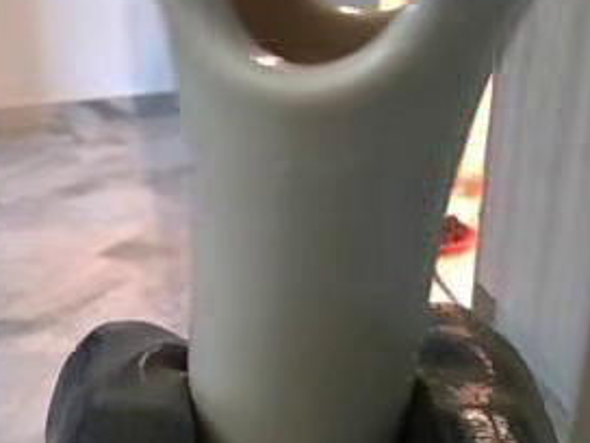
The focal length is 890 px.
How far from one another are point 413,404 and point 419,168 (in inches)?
0.95

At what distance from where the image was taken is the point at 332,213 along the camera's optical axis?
0.066 m

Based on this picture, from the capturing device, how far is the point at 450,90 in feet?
0.210

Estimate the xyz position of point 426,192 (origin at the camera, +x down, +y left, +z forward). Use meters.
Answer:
(-0.002, -0.010, 0.068)

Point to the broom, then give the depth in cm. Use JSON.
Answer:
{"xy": [313, 187], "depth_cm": 6.5}

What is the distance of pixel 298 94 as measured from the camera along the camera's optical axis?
6.2 cm

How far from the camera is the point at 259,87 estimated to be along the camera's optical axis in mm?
63

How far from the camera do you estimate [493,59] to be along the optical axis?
66 mm

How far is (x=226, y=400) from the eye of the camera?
0.246 ft

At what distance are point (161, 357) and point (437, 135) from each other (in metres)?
0.035

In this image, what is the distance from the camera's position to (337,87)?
62mm

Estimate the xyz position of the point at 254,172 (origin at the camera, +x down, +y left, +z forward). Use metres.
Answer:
(-0.003, 0.003, 0.065)

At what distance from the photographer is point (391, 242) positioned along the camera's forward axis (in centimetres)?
6.8

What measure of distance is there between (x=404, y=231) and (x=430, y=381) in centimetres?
1.8

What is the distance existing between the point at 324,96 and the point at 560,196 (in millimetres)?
1309
